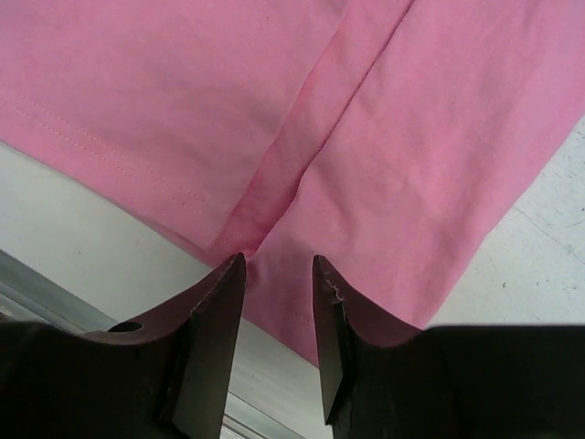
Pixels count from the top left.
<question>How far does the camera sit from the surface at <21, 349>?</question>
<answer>0.033 m from the camera.</answer>
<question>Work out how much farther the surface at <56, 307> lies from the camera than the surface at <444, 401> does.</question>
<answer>Approximately 0.161 m.</answer>
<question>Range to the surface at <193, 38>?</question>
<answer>The depth is 0.155 m.</answer>
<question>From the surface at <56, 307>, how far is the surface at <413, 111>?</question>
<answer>Looks like 0.207 m.</answer>
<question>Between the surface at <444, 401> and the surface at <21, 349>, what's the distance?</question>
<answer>0.038 m</answer>
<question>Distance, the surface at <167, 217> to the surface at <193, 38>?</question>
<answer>That's roughly 0.080 m.</answer>
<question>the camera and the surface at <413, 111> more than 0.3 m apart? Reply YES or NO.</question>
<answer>NO.</answer>
